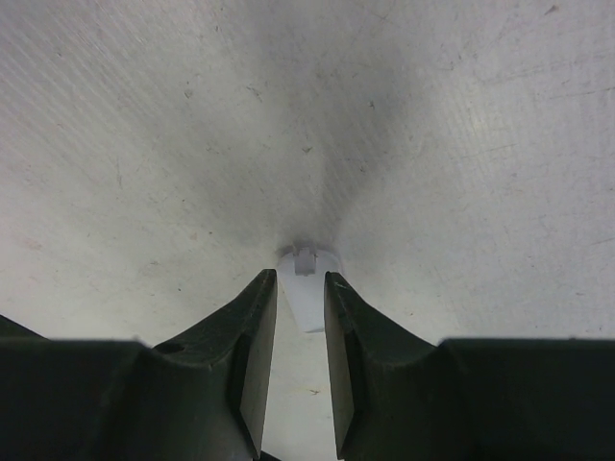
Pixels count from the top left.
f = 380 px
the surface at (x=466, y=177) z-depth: 129 mm
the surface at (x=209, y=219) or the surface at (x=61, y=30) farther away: The surface at (x=209, y=219)
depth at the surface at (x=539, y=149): 121 mm
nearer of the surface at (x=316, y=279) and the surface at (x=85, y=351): The surface at (x=85, y=351)
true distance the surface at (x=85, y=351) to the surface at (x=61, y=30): 103 mm
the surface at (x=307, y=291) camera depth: 167 mm
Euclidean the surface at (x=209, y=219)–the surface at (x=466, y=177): 95 mm
